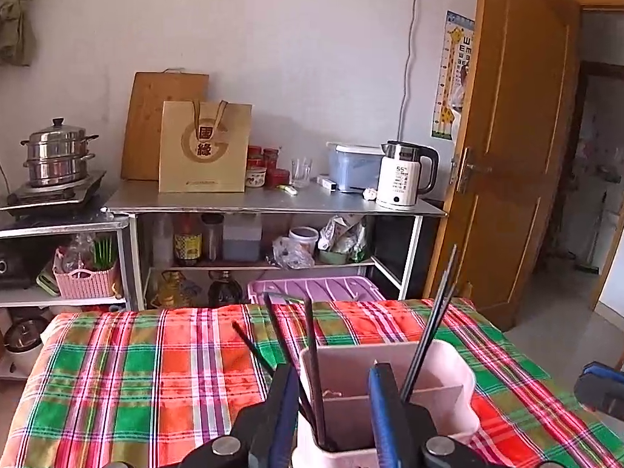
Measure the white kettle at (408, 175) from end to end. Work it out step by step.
Actual size ≈ 23.7 cm
Opposite edges: (405, 209), (411, 143)
Apparent size = √((411 - 405)² + (209 - 143)²) = 66 px
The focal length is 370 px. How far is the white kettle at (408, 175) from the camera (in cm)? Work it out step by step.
Depth = focal length × actual size / apparent size = 370 × 23.7 / 66 = 132.9 cm
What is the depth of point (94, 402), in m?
0.364
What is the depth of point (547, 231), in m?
3.031
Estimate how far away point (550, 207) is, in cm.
175.5
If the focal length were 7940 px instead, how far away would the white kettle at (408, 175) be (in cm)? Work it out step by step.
Depth = focal length × actual size / apparent size = 7940 × 23.7 / 66 = 2851.2 cm
